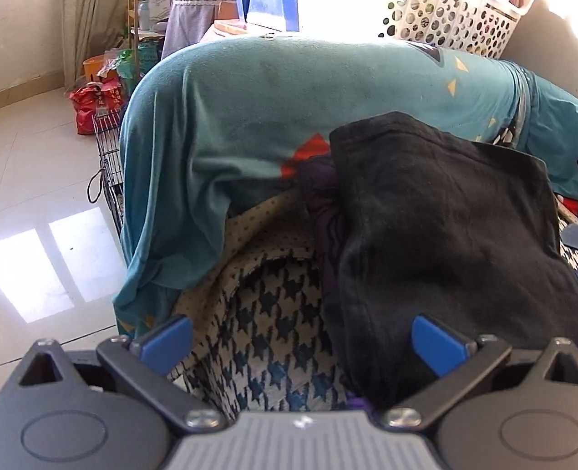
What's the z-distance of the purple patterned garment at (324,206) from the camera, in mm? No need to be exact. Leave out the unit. 229
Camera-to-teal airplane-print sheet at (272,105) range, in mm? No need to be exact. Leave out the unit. 223
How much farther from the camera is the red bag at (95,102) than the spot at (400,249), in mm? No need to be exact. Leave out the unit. 985
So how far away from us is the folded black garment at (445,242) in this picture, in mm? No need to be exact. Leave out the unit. 173
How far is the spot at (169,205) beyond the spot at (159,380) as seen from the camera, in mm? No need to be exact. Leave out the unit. 154
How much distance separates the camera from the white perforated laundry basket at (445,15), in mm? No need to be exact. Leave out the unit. 353
